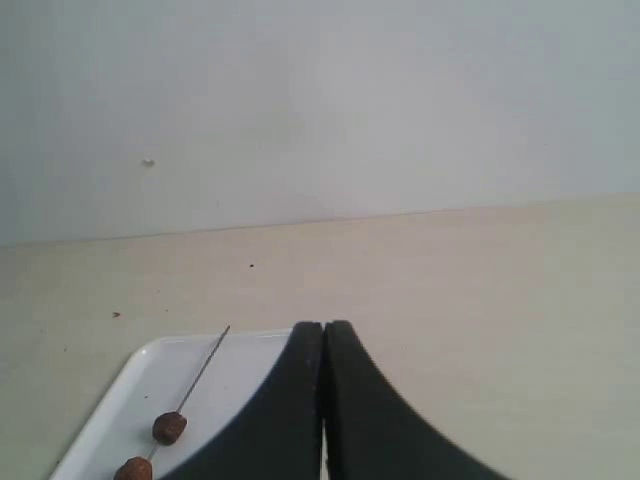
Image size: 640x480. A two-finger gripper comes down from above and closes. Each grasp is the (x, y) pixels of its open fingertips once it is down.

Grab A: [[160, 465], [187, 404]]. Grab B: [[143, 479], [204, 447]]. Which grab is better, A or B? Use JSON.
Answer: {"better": "A", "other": "misses"}

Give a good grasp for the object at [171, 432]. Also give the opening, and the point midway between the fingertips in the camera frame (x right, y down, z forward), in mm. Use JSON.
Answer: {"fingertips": [[143, 450], [198, 417]], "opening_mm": 49, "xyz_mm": [-124, 180, 420]}

